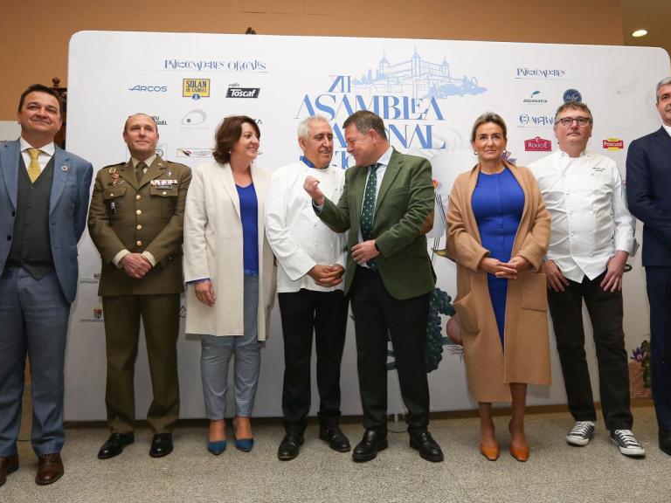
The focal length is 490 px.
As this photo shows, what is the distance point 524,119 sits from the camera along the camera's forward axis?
323cm

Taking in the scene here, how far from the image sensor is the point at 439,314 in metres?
3.19

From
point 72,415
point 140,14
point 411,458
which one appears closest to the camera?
point 411,458

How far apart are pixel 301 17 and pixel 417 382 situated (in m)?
3.22

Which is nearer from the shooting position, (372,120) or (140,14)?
(372,120)

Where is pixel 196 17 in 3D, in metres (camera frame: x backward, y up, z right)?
(-4.11, 1.91, -1.13)

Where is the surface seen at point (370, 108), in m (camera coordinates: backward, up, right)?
(-3.24, 0.94, 0.24)

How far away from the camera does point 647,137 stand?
2462mm

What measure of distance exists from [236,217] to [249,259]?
23cm

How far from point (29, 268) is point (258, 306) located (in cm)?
104

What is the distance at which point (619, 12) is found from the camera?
4211 millimetres

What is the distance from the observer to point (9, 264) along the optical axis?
2325mm

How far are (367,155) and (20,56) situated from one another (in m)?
3.43

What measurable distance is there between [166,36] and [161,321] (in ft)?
6.12

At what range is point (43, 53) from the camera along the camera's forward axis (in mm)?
4172

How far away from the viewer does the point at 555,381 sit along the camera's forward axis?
3.12 metres

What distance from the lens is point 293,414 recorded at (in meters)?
2.55

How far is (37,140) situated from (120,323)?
0.97 meters

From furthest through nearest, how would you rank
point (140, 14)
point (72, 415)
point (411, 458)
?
point (140, 14), point (72, 415), point (411, 458)

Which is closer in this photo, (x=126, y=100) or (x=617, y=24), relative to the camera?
(x=126, y=100)

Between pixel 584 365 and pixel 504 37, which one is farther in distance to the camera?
pixel 504 37

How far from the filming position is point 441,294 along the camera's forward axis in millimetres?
3194

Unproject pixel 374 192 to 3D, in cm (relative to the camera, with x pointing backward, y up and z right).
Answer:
(-240, 29, 19)
